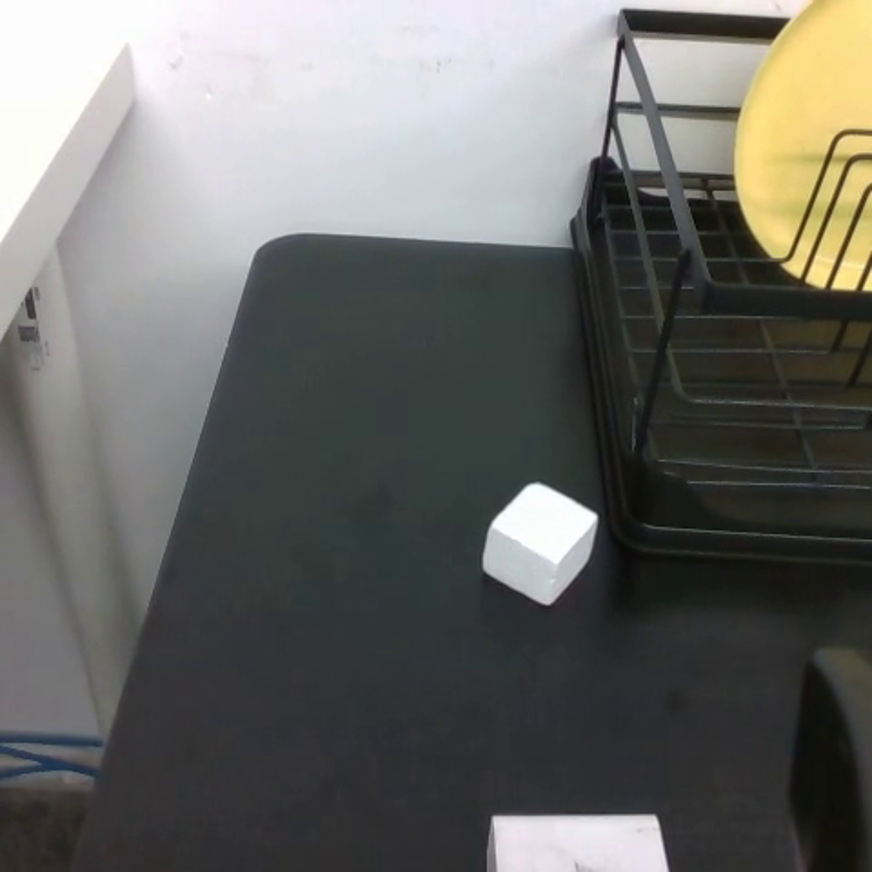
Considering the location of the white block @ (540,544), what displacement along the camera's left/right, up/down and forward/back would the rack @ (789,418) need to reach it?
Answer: 13.3 centimeters left, 5.4 centimeters down and 11.2 centimeters back
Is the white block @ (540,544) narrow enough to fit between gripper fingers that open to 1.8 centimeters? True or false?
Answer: false
